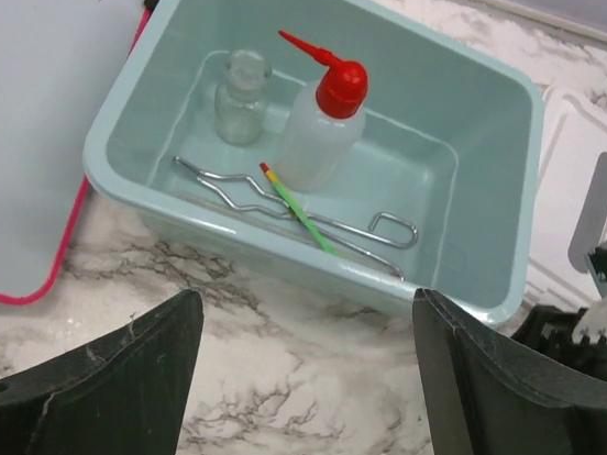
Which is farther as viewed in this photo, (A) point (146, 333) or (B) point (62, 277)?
(B) point (62, 277)

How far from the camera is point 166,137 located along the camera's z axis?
0.392 meters

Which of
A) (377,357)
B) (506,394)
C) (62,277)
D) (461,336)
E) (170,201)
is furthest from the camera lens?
(377,357)

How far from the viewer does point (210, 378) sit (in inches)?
15.22

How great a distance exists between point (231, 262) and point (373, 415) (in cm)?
18.2

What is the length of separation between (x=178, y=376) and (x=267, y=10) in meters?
0.329

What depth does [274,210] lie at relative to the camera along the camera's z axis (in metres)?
0.443

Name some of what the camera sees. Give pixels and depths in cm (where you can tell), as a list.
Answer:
- red nozzle [342,88]: 33.0 cm
- small clear glass vial [241,101]
- teal bin [127,147]: 31.3 cm

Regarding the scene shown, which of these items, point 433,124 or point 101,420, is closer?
point 101,420

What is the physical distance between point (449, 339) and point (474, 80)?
333mm

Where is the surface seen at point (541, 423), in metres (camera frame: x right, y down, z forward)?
(0.032, 0.026, 0.060)

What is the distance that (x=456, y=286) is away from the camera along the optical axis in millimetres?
373

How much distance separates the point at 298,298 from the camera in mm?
424

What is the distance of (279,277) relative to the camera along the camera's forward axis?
42.3cm

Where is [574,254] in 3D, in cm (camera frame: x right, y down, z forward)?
(29.1, 2.9, 49.1)

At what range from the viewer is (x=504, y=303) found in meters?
0.304

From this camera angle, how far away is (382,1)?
561 millimetres
